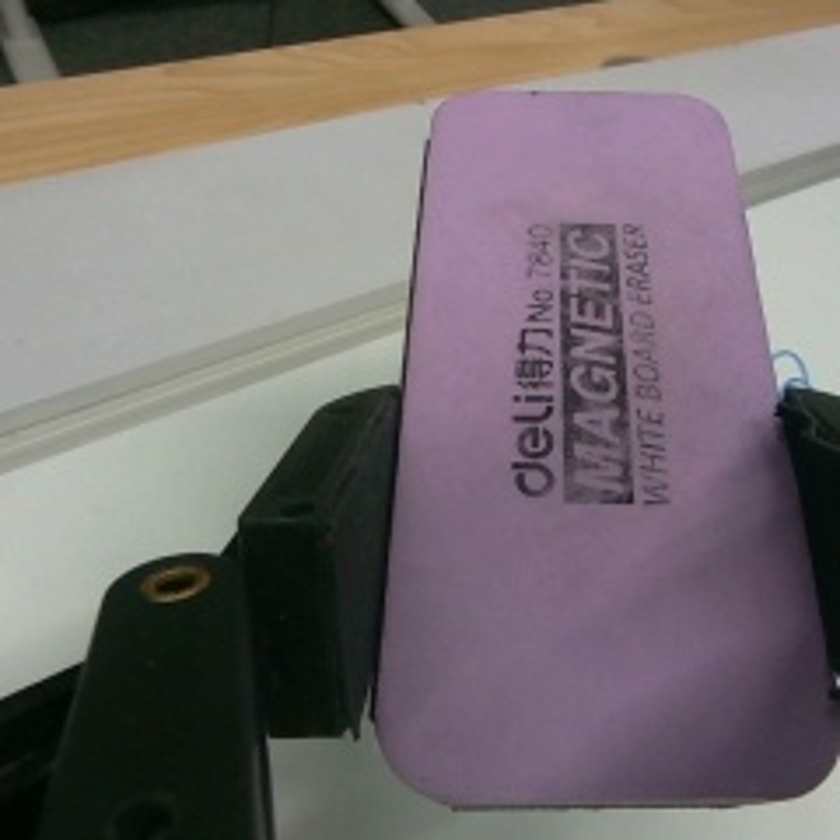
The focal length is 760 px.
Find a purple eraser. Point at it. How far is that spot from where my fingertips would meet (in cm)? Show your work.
Where the fingertips would meet: at (582, 471), depth ≈ 11.4 cm
Purple eraser: at (607, 677), depth ≈ 7.7 cm
Forward = object depth - fingertip depth = 7.7 - 11.4 = -3.7 cm
Right of the fingertips ≈ 0.0 cm
Down from the fingertips ≈ 1.9 cm
Total distance = √(forward² + right² + down²) = √((-3.7)² + 0.0² + 1.9²) = 4.2 cm
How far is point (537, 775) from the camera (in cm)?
7.4
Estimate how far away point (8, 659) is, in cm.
15.6
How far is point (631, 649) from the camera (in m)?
0.08
